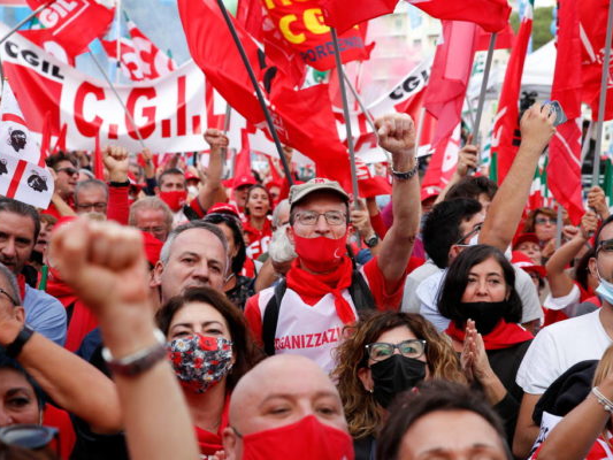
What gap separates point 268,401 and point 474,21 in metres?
3.59

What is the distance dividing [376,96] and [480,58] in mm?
2208

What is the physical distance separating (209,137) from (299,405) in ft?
12.6

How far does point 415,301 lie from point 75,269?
9.75 feet

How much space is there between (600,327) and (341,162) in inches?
103

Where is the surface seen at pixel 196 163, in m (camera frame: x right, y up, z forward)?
(-1.50, 0.90, 12.86)

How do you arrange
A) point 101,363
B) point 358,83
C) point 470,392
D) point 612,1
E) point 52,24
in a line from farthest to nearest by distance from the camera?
1. point 358,83
2. point 52,24
3. point 612,1
4. point 101,363
5. point 470,392

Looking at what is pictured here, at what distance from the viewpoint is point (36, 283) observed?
4.77 meters

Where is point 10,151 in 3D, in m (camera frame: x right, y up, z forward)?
(-1.53, 0.41, 4.89)

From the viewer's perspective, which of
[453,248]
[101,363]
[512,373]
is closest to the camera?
[101,363]

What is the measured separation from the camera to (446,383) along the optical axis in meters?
2.64

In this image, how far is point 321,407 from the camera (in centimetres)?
253

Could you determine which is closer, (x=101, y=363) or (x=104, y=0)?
(x=101, y=363)

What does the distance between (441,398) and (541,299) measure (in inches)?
152

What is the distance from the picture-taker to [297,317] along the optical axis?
3.98 m

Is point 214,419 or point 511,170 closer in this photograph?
point 214,419

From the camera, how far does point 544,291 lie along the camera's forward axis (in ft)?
20.0

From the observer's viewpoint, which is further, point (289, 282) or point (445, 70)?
point (445, 70)

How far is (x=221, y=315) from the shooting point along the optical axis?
3.52 m

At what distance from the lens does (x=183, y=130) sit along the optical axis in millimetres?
8517

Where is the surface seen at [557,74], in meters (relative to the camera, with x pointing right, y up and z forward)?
(1.72, 1.07, 6.47)

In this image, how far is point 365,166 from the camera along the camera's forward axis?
252 inches

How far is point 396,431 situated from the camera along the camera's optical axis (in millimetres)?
2442
